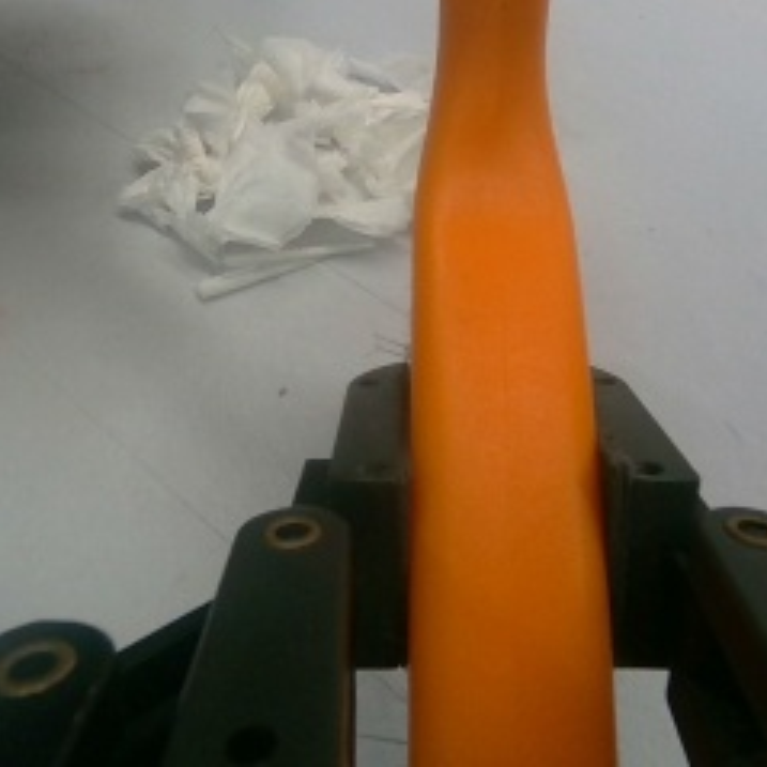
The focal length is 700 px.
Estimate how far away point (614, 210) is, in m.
0.255
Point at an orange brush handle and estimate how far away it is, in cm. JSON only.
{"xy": [511, 662], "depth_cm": 7.4}
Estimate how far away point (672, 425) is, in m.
0.208
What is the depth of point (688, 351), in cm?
22.2
